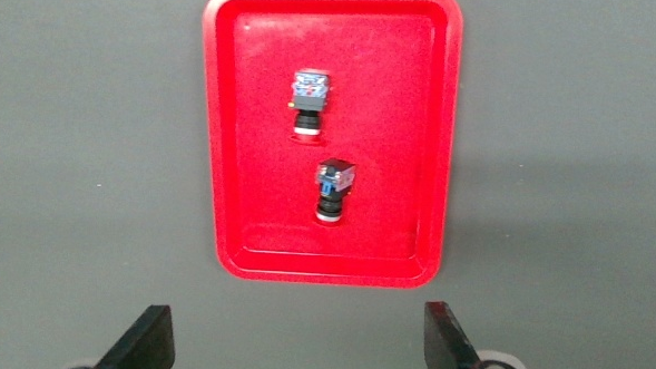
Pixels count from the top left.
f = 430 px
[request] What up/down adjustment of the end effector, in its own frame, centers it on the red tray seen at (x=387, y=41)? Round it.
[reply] 7 inches up
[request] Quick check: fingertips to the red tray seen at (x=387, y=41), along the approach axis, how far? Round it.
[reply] ~12 inches
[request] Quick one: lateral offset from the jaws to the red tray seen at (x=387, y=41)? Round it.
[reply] 3 inches to the right
